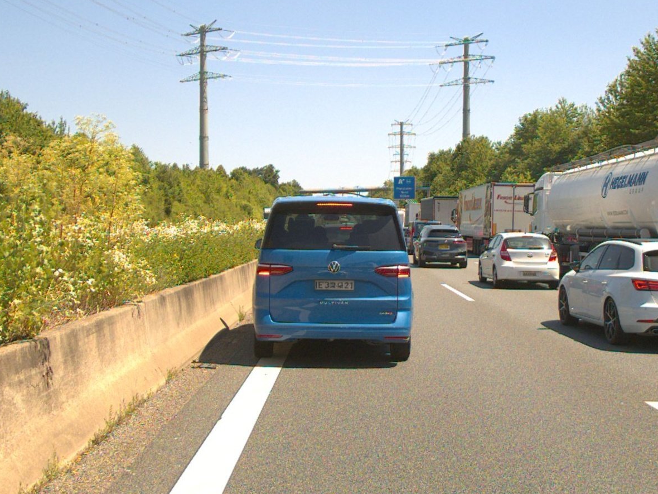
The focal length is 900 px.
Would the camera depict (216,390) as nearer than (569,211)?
Yes

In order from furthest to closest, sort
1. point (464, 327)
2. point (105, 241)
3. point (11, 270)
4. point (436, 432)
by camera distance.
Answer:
point (464, 327) > point (105, 241) > point (436, 432) > point (11, 270)

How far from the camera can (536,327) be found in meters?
14.5

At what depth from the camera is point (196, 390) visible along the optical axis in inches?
339

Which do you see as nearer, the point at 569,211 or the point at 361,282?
the point at 361,282

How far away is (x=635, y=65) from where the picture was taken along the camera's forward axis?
2453 inches

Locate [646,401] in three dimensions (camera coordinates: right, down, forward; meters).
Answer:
(2.92, 1.35, 8.26)

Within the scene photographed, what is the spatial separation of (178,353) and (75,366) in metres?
3.36

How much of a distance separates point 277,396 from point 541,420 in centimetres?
240

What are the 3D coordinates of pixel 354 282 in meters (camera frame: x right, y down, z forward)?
(0.29, 0.38, 10.12)

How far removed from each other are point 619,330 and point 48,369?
8.77 metres

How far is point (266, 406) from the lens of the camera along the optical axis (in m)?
7.84

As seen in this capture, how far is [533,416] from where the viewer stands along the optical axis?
7520mm

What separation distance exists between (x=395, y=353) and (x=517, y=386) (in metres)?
1.91

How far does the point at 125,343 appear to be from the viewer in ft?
25.9

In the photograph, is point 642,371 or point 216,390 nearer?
point 216,390

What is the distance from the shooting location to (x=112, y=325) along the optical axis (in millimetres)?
7583

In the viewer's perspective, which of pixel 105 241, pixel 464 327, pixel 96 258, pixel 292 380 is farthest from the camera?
pixel 464 327

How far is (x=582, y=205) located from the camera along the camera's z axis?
28.2m

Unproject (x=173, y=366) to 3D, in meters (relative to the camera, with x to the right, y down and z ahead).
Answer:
(-1.59, 1.17, 9.31)

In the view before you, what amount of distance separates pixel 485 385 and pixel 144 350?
335 centimetres

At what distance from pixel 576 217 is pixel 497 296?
956cm

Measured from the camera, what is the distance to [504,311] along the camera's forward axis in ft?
57.0
